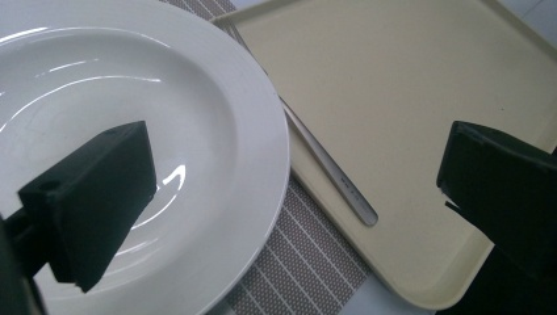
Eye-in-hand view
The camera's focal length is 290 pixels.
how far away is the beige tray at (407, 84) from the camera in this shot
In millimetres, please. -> about 259 mm
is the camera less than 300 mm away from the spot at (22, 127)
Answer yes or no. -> yes
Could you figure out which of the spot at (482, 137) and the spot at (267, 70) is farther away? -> the spot at (267, 70)
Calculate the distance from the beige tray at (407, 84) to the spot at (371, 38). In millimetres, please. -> about 58 mm
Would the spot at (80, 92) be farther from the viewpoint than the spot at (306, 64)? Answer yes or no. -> no
